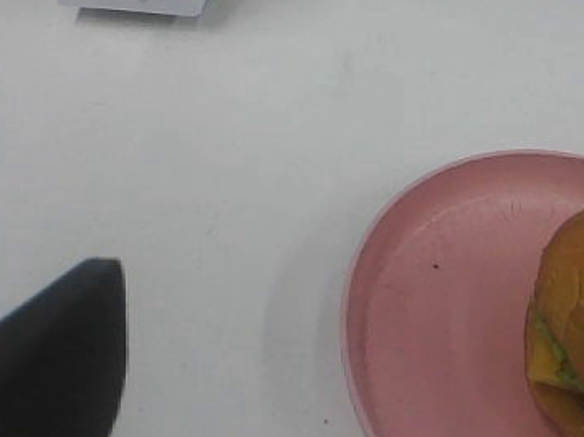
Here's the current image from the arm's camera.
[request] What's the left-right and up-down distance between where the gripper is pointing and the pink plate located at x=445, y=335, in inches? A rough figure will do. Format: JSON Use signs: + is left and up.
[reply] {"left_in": -1, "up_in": -6}
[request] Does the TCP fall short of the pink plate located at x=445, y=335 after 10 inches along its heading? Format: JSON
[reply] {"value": false}
